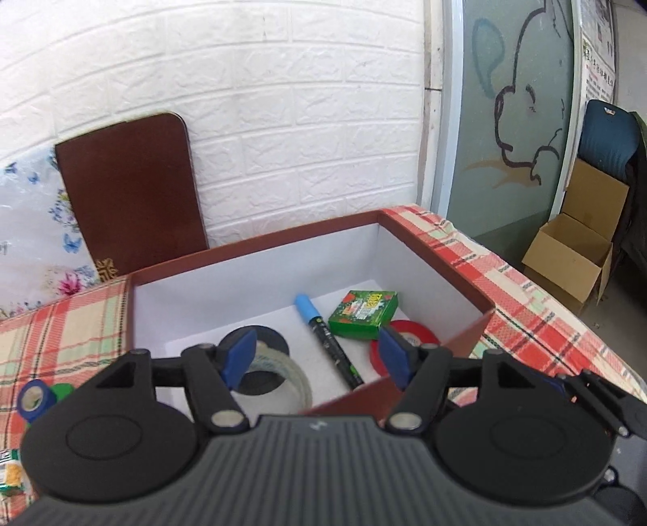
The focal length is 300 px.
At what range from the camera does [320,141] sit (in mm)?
510

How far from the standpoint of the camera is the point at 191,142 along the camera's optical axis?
1.353 feet

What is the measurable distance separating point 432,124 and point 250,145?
0.39 meters

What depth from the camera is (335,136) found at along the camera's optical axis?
1.695 feet

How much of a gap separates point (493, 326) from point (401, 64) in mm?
503

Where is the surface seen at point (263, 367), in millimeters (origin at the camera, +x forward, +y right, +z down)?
(259, -47, 96)

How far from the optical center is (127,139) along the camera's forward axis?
1.129 feet

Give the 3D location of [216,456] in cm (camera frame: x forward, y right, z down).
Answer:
(4.8, -2.0, 3.9)

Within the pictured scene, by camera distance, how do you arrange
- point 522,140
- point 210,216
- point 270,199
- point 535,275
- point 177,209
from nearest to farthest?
point 177,209
point 210,216
point 270,199
point 522,140
point 535,275

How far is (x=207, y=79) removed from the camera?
1.222 feet

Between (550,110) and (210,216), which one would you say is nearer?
(210,216)

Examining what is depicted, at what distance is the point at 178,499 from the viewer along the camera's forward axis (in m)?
0.04

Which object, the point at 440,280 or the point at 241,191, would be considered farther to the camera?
the point at 241,191

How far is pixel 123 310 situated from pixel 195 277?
173mm

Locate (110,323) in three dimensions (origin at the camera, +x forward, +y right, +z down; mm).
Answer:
(335, -279, 84)

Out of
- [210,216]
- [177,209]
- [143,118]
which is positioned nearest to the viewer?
[143,118]

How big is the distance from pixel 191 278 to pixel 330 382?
0.560 ft

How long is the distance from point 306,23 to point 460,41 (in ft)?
1.14

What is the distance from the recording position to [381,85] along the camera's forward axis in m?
0.50

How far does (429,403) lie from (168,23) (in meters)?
0.51

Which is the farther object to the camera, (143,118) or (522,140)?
(522,140)

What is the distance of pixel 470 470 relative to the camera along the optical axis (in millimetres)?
42

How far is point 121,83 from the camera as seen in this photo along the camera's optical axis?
312 mm
